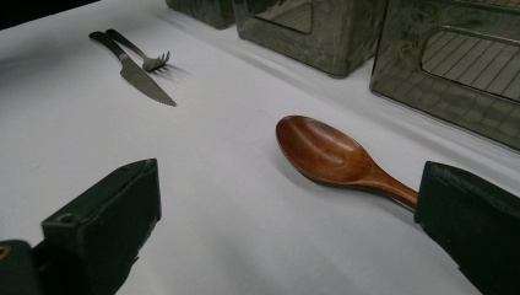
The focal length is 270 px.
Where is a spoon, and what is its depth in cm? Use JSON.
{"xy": [329, 157], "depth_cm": 16.1}
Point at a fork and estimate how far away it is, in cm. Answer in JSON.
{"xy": [152, 64], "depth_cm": 28.5}
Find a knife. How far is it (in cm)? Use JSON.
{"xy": [133, 73], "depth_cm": 28.2}
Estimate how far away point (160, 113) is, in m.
0.231
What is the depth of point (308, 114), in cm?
20.7
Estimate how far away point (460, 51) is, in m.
0.240
